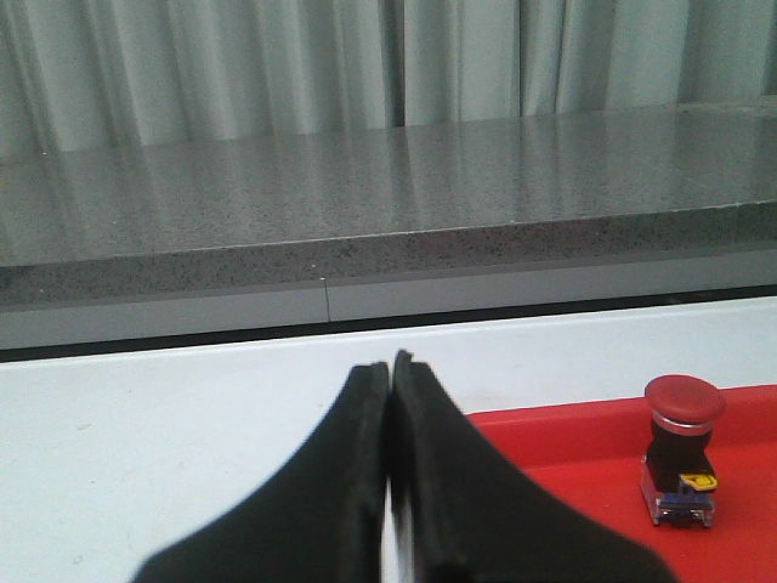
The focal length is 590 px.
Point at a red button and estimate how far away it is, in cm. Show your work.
Position in the image: (680, 450)
Opposite edges: (680, 521), (686, 376)
Size in the image = √((686 - 680)² + (521 - 376)²) = 145 px
Real size ≈ 8.0 cm
Depth = focal length · real size / size in the image = 590 · 8.0 / 145 = 32.6 cm
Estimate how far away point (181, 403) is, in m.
0.488
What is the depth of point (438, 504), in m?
0.071
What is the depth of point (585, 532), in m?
0.065
